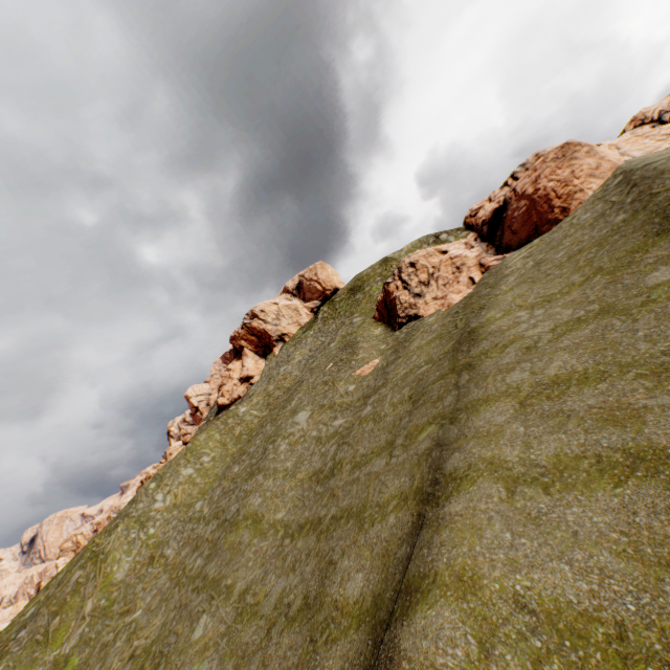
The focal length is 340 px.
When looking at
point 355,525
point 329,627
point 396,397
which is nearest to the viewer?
point 329,627

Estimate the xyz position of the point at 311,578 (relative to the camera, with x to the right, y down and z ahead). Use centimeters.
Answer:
(-82, 848, 1167)

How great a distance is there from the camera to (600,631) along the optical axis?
486 cm

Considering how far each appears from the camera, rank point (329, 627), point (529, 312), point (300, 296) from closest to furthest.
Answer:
point (329, 627) → point (529, 312) → point (300, 296)

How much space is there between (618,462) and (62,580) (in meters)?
37.3

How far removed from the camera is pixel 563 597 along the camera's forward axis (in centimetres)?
543

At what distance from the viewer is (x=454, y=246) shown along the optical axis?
33688mm

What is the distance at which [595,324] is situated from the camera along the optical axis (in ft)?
36.3

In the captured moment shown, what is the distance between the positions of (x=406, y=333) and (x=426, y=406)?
601 inches

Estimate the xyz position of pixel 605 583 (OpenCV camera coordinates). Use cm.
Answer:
(429, 394, 531)

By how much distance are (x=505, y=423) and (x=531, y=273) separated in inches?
480

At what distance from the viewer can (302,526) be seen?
51.5 ft

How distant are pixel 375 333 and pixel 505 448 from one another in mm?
26862

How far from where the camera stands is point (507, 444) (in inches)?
354

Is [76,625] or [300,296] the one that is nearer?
[76,625]

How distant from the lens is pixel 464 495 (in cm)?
858

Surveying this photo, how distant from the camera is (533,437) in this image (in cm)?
869

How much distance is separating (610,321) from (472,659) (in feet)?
33.1

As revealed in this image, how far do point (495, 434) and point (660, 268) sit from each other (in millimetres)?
7933

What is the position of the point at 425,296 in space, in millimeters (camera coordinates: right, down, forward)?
(8692, -3668, 32156)

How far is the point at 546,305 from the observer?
1428 cm

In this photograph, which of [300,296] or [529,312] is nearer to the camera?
[529,312]

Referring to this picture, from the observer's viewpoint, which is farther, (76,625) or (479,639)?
(76,625)
